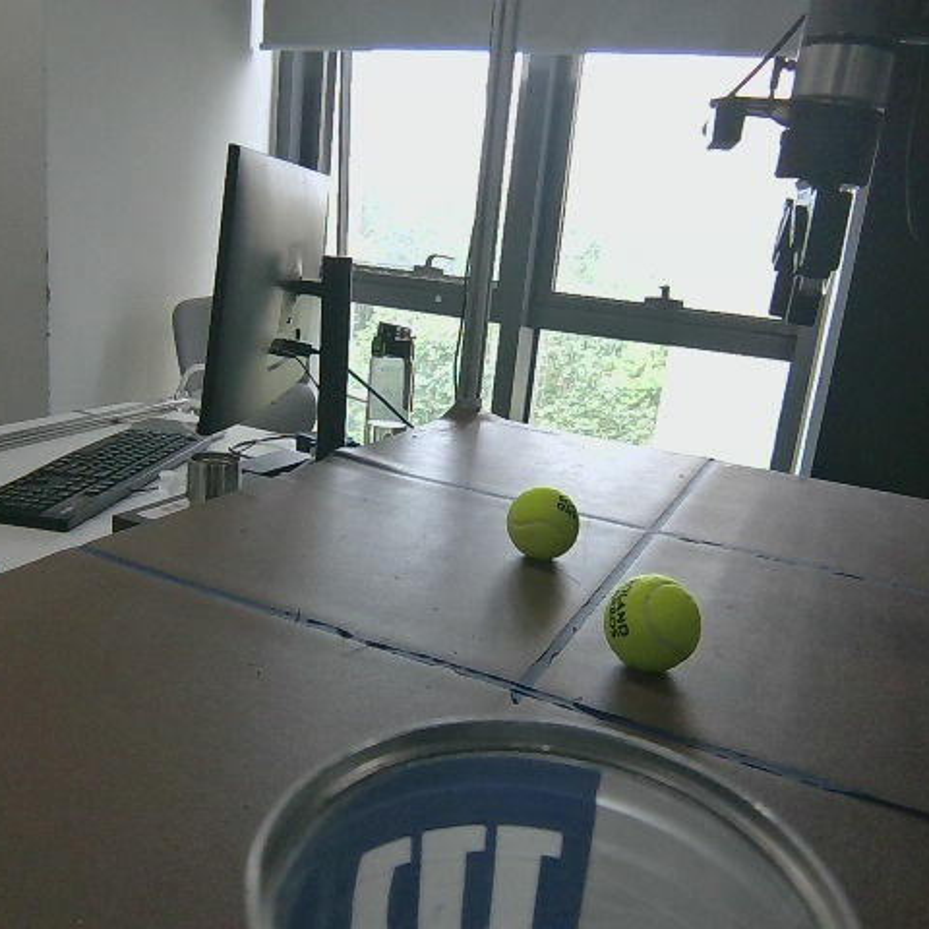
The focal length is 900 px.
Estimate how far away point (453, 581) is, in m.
0.76
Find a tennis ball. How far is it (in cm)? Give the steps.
Position in the image: (649, 610)
Edges: (604, 623), (699, 623)
Apparent span = 699 − 604 = 95 px
Actual span ≈ 6.4 cm
Depth = focal length × actual span ÷ apparent span = 900 × 6.4 ÷ 95 = 60.6 cm
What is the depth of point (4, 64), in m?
2.01
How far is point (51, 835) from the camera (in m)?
0.42
